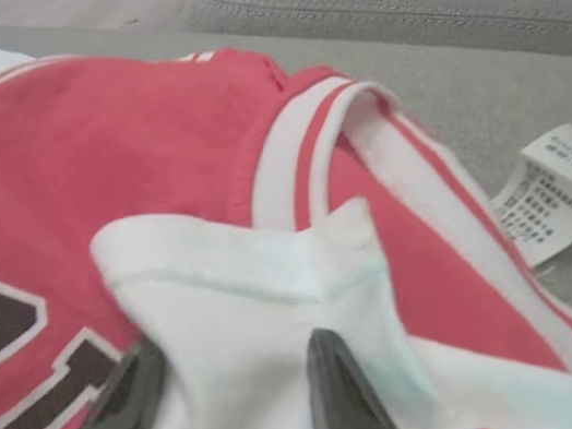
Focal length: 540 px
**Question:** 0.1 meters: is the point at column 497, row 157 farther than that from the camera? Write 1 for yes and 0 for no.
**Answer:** 1

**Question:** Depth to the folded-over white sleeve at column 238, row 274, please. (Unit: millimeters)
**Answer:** 110

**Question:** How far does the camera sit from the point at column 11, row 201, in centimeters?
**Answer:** 12.8

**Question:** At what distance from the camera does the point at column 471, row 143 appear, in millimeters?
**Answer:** 189

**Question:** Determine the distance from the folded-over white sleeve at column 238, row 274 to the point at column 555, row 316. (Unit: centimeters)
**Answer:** 6.7

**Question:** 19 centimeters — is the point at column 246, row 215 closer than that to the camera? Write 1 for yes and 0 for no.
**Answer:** 1

